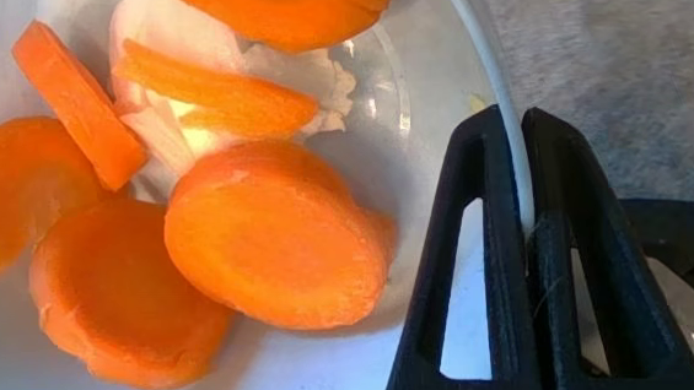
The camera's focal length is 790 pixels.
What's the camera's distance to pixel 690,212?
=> Maybe 0.689m.
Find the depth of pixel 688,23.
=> Around 0.669m.
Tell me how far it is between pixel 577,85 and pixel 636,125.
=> About 0.069m.
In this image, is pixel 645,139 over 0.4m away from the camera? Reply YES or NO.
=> YES.
